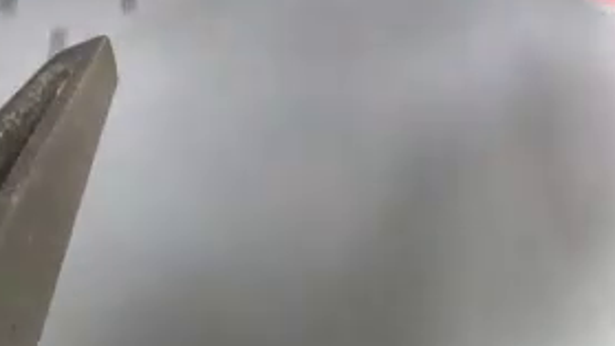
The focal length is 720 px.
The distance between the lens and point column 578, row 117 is 183 mm.
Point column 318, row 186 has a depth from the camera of 190 mm.
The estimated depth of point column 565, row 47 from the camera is 190 mm.
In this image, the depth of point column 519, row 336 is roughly 167 mm.
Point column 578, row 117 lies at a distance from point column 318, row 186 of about 70 mm.
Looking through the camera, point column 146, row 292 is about 189 mm away.
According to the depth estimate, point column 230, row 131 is 201 mm from the camera.
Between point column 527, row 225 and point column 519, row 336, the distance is 26 mm.
